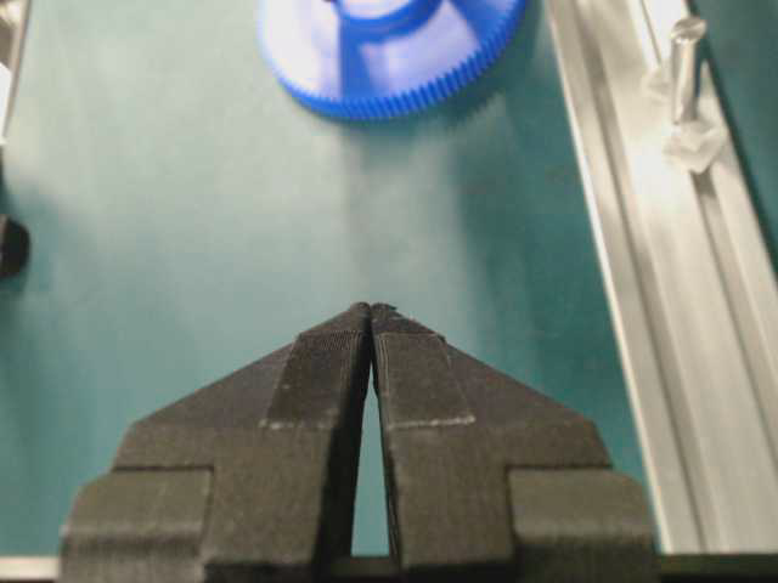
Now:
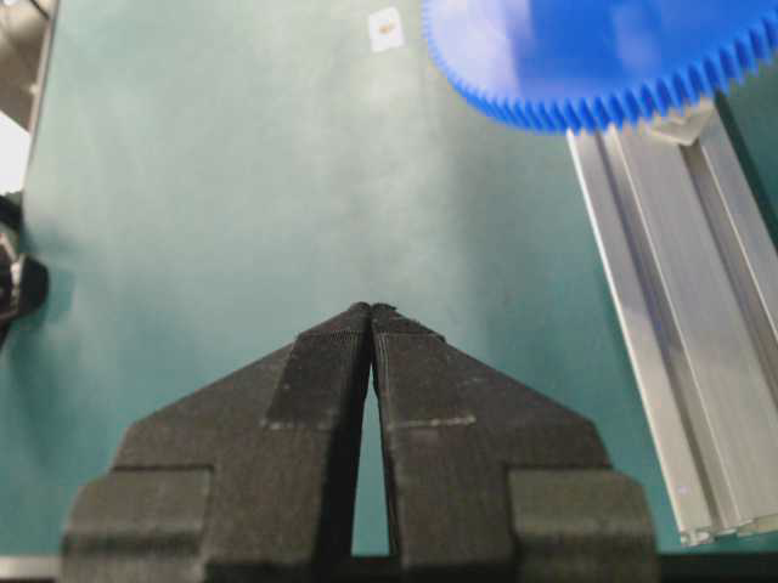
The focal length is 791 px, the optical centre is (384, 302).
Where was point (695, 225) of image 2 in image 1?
[697, 248]
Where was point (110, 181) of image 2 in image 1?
[95, 145]
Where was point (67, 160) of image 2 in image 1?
[49, 118]
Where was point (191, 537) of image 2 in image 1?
on the gripper
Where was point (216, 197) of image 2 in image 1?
[208, 172]
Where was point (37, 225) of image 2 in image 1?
[17, 184]
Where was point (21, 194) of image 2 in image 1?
[1, 150]
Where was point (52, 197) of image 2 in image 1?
[34, 156]
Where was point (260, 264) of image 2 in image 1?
[253, 247]
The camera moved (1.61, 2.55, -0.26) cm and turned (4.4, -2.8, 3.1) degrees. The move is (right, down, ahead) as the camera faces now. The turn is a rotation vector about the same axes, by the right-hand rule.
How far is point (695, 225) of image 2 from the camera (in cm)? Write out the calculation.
Same point in image 1: (697, 248)
Lens distortion: small
Corrected for the turn = (697, 248) rotated by (-4.4, 2.8, -3.1) degrees = (740, 290)
Disparity in y = 290 - 225 = 65 px
Pixels from centre = 290 - 302 = -12 px
Depth = (focal length · move down - pixels from centre · move ahead) / disparity = (791 · 2.55 - (-12) · (-0.26)) / 65 = (2017.05 - 3.12) / 65 = 2013.93 / 65 = 31.0 cm
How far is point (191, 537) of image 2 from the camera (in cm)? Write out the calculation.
Same point in image 1: it moves with the camera, so can't triangulate
Estimated depth ≈ 7.3 cm
